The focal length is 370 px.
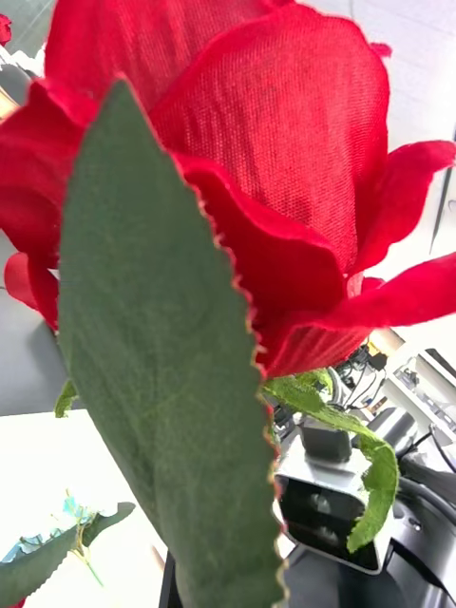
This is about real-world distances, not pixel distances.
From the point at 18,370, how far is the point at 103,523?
153.4cm

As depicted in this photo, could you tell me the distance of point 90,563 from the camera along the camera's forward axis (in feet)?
1.532

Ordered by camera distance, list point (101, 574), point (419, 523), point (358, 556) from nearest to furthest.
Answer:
point (358, 556) → point (419, 523) → point (101, 574)

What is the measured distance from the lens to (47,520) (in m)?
0.469

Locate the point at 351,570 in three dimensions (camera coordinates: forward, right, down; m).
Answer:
(0.166, 0.057, 0.120)

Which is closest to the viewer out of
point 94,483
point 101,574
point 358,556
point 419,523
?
point 358,556

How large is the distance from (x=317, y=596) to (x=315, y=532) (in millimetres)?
32

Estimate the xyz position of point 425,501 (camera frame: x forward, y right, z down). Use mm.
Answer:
(207, 112, 111)

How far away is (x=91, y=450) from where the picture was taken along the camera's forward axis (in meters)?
0.624

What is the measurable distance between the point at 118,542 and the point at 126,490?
9.7 cm

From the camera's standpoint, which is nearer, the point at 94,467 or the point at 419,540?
the point at 419,540

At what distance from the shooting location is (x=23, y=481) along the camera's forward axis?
483mm

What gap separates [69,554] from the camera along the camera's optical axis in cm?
45.3

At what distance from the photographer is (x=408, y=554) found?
17.5 cm

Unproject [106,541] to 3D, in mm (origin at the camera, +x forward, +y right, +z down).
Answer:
(509, -164, 328)

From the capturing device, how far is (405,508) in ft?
0.662

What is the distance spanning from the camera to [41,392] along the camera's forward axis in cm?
180.0

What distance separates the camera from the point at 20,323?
82.53 inches

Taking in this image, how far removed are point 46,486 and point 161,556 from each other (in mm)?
207

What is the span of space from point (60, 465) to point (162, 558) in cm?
20.9

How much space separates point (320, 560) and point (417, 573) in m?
0.045

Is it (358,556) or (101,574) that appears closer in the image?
(358,556)
